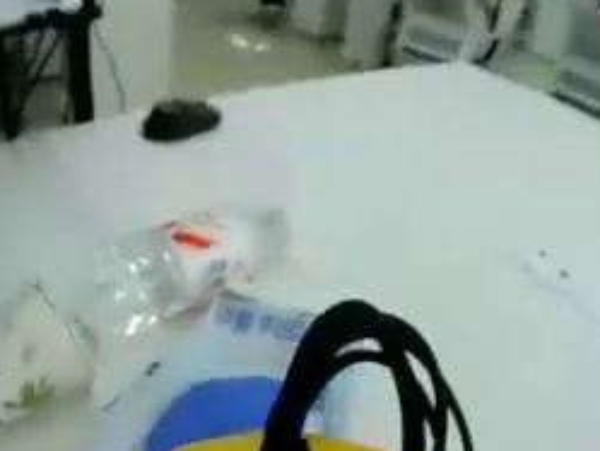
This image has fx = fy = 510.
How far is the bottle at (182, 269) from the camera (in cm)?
34.4
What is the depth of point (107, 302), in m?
0.311
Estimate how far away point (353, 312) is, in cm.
14.0
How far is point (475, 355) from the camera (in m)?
0.332
